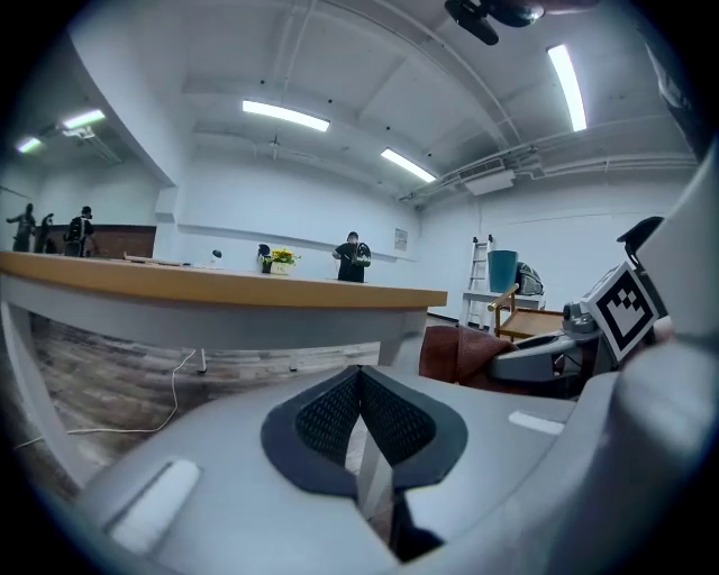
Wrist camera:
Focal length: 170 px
Query: How far away from the viewer does the white table leg at 389,356 sit? Use a full sentence.
Result: The white table leg at 389,356 lies at roughly 0.24 m from the camera.
Query: How far away from the viewer does the spot at 454,217 sit? Use a full sentence.
Result: Seen from the camera, the spot at 454,217 lies at a depth of 3.61 m.
